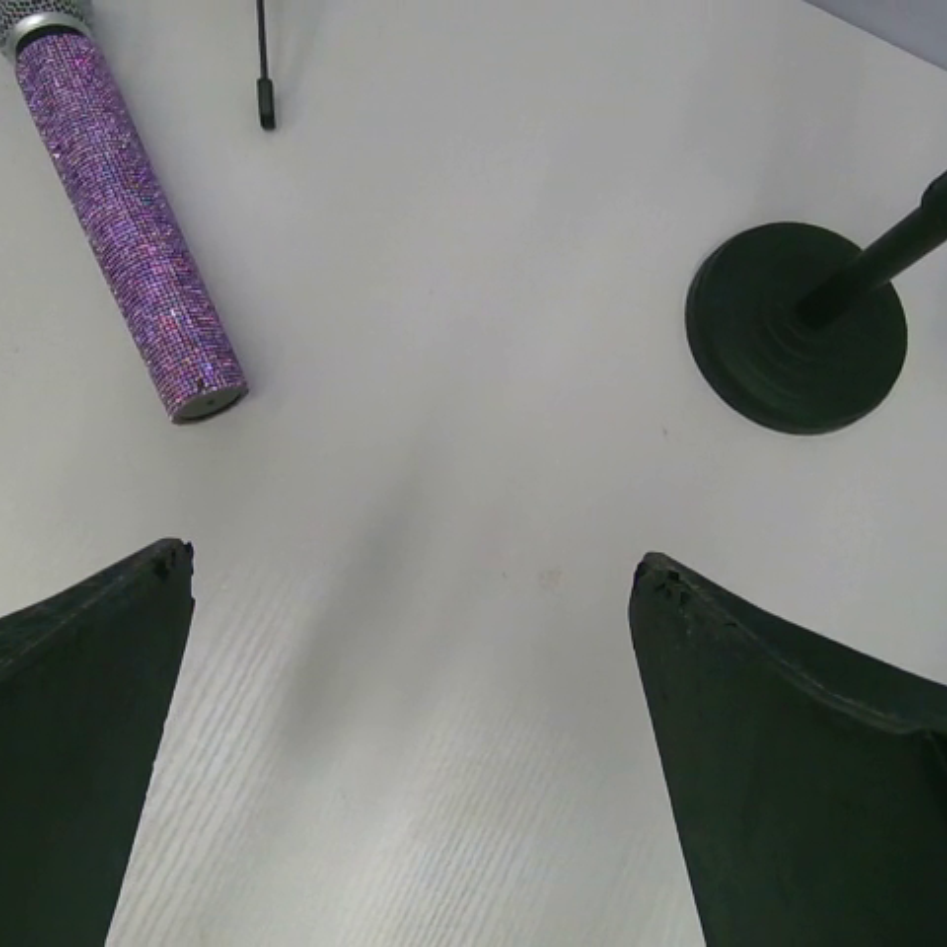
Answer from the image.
> If the arm jogs its gripper a bit to the right in the camera image, does that move it away from or toward the purple glitter microphone?
A. toward
B. away from
B
> With x growing to the right, is centre_x minus the purple glitter microphone's x greater than zero?
A. yes
B. no
A
